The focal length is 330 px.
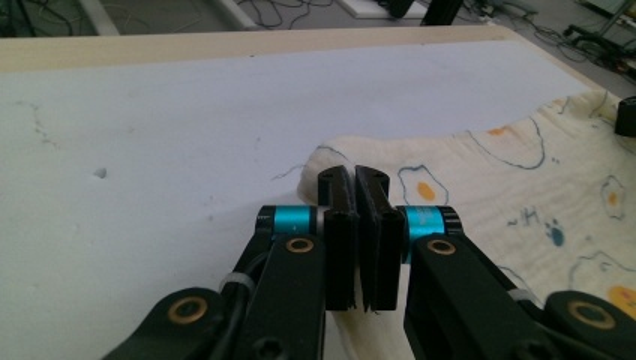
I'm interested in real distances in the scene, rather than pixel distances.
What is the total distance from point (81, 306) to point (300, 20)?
1.94 metres

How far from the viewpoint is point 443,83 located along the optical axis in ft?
1.02

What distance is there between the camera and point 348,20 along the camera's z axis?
1979mm

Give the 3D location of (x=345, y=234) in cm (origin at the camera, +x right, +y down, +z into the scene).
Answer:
(0.7, 1.3, 8.0)

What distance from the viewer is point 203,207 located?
0.532 ft

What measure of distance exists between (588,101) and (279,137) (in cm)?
24.3

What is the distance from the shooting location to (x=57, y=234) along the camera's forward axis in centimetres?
13.7

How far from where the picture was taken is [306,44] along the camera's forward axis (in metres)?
0.30

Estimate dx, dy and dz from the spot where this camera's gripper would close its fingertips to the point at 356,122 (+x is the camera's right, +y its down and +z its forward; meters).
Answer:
(0.018, -0.050, 0.124)

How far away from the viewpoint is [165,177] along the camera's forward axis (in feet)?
0.55

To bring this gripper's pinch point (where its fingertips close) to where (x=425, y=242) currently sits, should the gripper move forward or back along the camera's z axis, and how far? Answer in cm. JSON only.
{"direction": "back", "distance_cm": 4.1}

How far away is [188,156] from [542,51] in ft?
1.64

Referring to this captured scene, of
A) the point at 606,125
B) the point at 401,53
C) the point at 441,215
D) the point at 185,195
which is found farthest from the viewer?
the point at 401,53

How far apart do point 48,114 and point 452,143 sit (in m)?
0.24

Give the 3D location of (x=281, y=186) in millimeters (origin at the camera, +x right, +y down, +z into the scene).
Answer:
(-21, 4, 183)

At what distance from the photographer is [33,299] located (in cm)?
12.0

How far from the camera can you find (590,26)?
314.0 cm

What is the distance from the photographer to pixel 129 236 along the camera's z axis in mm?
144

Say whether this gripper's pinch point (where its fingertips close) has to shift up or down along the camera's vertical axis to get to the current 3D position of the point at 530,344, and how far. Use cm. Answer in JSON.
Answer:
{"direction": "down", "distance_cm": 1.6}

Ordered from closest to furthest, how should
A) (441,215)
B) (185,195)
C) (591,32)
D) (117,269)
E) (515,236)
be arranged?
(441,215), (117,269), (185,195), (515,236), (591,32)

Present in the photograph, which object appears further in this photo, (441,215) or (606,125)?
(606,125)

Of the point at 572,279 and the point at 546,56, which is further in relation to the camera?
the point at 546,56

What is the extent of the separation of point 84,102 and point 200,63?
82mm

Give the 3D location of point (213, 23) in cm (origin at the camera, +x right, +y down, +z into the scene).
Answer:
(-51.5, -77.3, 159.6)

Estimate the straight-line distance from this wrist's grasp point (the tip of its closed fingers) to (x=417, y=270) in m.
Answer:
0.05

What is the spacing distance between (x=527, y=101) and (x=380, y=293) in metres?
0.34
